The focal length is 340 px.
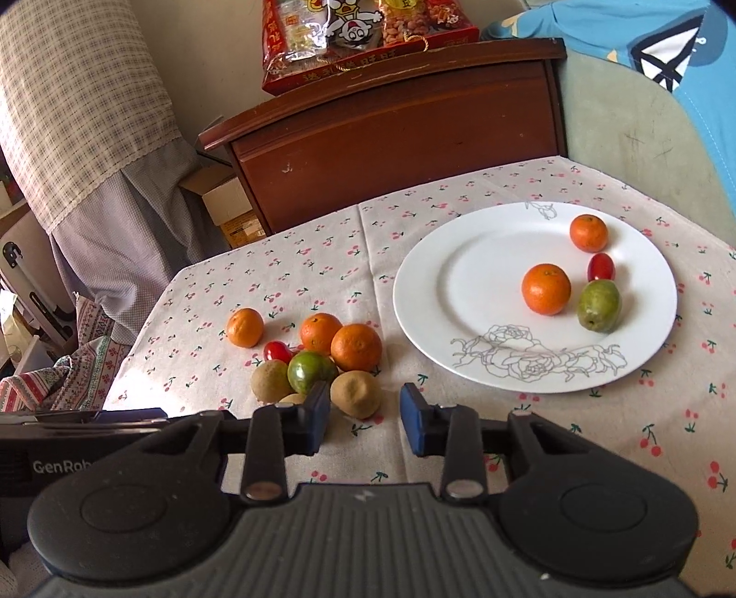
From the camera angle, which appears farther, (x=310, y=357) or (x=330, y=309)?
(x=330, y=309)

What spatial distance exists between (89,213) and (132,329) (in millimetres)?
233

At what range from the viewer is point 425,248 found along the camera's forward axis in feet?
0.901

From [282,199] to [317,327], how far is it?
0.287 meters

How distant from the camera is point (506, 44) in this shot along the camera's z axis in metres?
0.291

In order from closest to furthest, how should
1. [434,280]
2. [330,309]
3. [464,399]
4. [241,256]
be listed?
[464,399]
[434,280]
[330,309]
[241,256]

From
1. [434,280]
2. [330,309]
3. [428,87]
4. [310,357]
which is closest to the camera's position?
[310,357]

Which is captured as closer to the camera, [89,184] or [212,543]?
[212,543]

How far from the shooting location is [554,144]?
1.247 ft

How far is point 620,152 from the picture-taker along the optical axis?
0.267 meters

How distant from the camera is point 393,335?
227mm

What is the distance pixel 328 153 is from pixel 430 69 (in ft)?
0.553

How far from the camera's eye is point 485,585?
0.034 metres

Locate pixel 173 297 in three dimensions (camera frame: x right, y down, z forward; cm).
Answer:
(-24.6, -1.6, 39.6)

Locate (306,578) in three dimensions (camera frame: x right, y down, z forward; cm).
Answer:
(-0.8, 3.8, 3.7)

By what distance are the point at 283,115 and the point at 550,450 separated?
16.63 inches

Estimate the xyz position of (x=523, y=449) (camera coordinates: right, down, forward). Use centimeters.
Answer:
(3.6, 3.2, 6.7)

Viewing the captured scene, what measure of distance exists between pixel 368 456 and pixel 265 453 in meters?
0.108

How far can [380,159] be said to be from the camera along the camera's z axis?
1.338 ft

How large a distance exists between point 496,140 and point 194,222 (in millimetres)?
539

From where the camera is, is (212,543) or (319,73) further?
(319,73)

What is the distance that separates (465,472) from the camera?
62 millimetres

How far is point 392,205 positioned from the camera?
0.385 m
